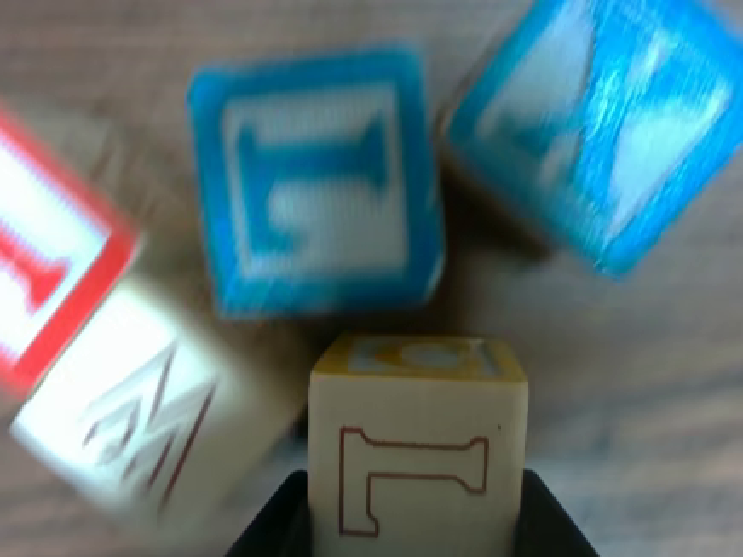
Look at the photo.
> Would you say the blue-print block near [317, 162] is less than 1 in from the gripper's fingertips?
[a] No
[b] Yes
a
